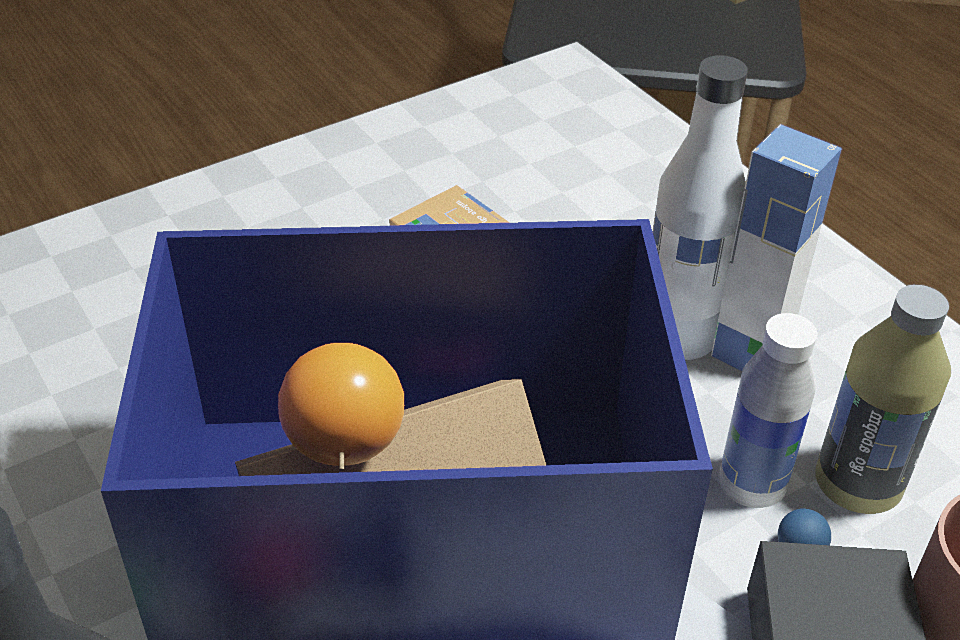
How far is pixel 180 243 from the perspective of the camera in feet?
2.408

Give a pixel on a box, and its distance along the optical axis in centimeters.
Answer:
(773, 239), 80.9 centimeters

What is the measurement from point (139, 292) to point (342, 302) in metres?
0.252

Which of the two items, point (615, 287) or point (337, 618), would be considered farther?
point (615, 287)

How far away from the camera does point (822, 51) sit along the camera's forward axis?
266.7 cm

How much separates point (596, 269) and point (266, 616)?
29.0cm

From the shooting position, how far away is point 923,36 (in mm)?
2719

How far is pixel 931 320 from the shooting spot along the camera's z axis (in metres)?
0.702

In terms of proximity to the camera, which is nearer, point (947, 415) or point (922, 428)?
point (922, 428)

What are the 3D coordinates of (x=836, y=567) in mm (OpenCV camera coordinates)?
(207, 144, 707)

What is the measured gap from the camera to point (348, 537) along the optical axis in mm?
625

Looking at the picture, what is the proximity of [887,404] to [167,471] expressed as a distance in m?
0.431

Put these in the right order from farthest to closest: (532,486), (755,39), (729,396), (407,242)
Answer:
(755,39)
(729,396)
(407,242)
(532,486)

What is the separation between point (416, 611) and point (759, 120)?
1973 mm

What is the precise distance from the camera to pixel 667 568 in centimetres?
66.0

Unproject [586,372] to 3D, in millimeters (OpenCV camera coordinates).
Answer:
(73, 36, 831)

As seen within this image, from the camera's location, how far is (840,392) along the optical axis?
2.530 feet

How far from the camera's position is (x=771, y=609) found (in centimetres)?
68.5
